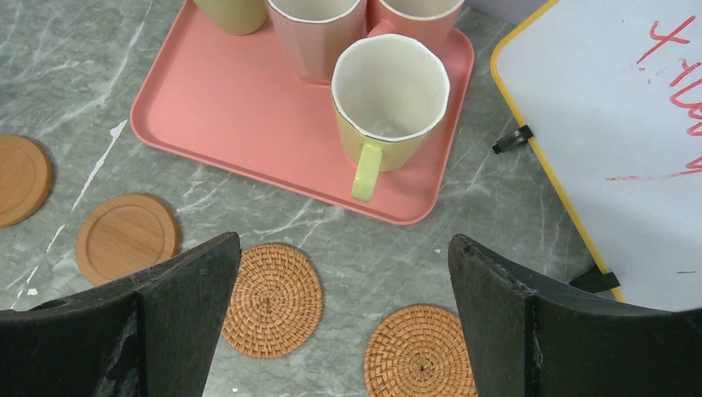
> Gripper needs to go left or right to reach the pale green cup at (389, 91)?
Right
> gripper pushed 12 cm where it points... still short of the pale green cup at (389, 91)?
Yes
